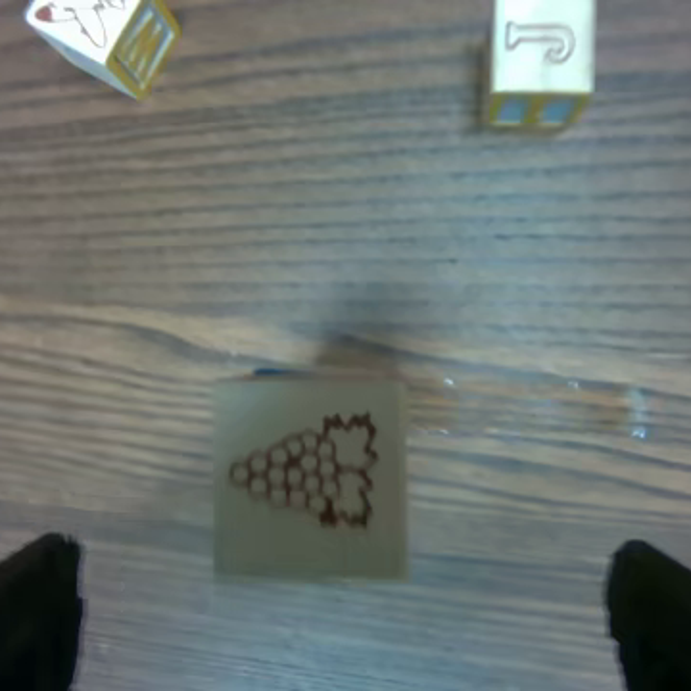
the pale wooden grape-printed cube at (112, 35) L/R of the fingertips	left
gripper approach distance the pale wooden grape-printed cube at (112, 35) (centimeters)	14.1
required vertical TCP shift to the pale wooden grape-printed cube at (112, 35), wrist frame (centimeters; use signs: + is up)	+7.8
